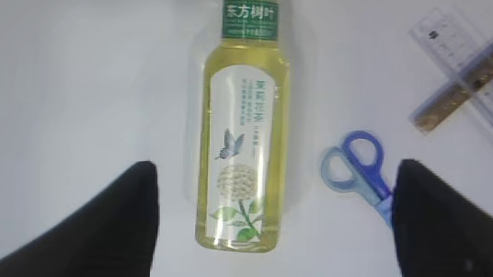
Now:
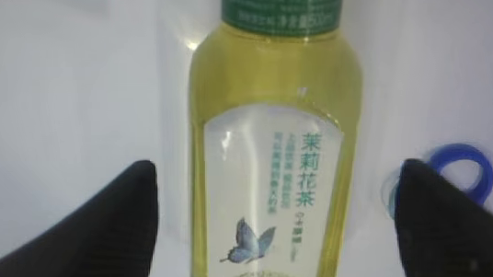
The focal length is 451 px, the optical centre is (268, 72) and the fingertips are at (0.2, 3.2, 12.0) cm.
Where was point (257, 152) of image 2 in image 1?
[234, 90]
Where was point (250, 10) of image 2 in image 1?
[233, 28]
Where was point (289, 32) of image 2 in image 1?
[251, 37]
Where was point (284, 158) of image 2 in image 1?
[247, 93]
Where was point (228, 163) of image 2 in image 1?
[220, 96]
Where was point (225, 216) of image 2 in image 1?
[219, 127]
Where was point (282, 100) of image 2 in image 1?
[247, 64]
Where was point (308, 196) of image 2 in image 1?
[260, 116]
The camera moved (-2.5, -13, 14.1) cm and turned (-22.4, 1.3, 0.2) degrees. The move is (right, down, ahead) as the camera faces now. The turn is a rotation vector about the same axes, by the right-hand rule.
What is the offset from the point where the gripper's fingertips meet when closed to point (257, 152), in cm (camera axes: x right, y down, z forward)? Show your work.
Same point in image 1: (234, 90)
Lens distortion: small
Without the rotation = (234, 90) rotated by (22.4, -1.3, -0.2) degrees = (221, -93)
Shift in y = -93 - 152 = -245 px
Pixels from centre = -93 - 72 = -165 px
Depth = (focal length × move down - pixels from centre × move ahead) / shift = (451 × (-13) - (-165) × 14.1) / (-245) = (-5863 - (-2326.5)) / (-245) = -3536.5 / (-245) = 14.4 cm
Right of the camera = (x - centre x) × depth / focal length = (257 - 268) × 14.4 / 451 = -0.4 cm
Down from the camera = (y - centre y) × depth / focal length = (152 - 72) × 14.4 / 451 = 2.6 cm
Offset = (right, down, depth) - fingertips = (-0.4, 2.6, 14.4) - (0.2, 3.2, 12.0) = (-0.6, -0.6, 2.4) cm
Between the fingers? no
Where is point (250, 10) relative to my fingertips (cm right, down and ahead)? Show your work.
Same point in image 1: (233, 28)
Lens distortion: small
Without the rotation = (233, 28) rotated by (22.4, -1.3, -0.2) degrees = (217, -168)
Shift in y = -168 - 10 = -178 px
Pixels from centre = -168 - 72 = -240 px
Depth = (focal length × move down - pixels from centre × move ahead) / shift = (451 × (-13) - (-240) × 14.1) / (-178) = (-5863 - (-3384)) / (-178) = -2479 / (-178) = 13.9 cm
Right of the camera = (x - centre x) × depth / focal length = (250 - 268) × 13.9 / 451 = -0.6 cm
Down from the camera = (y - centre y) × depth / focal length = (10 - 72) × 13.9 / 451 = -1.9 cm
Offset = (right, down, depth) - fingertips = (-0.6, -1.9, 13.9) - (0.2, 3.2, 12.0) = (-0.8, -5.1, 1.9) cm
Between the fingers? no
